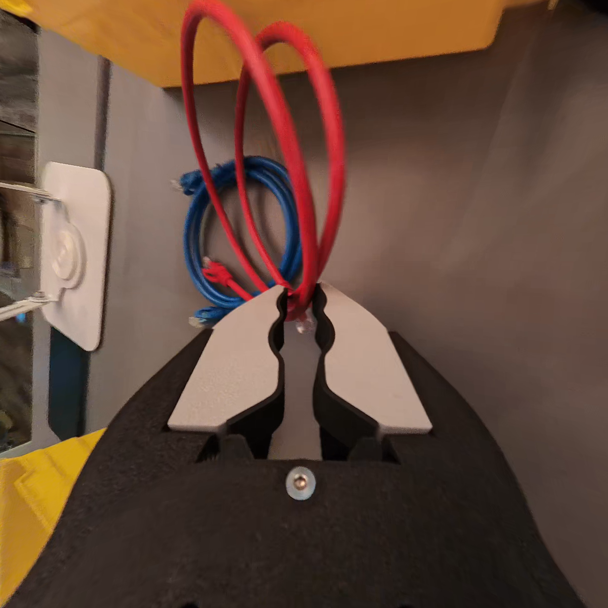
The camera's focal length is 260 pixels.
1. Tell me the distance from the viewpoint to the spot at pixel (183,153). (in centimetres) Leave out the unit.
23.4
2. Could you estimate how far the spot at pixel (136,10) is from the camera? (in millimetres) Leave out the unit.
141
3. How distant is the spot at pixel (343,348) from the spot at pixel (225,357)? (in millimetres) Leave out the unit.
39
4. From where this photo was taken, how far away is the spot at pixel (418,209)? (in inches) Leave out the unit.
6.0
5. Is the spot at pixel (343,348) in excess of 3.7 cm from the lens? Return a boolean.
True
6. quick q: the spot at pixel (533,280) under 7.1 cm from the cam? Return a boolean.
False
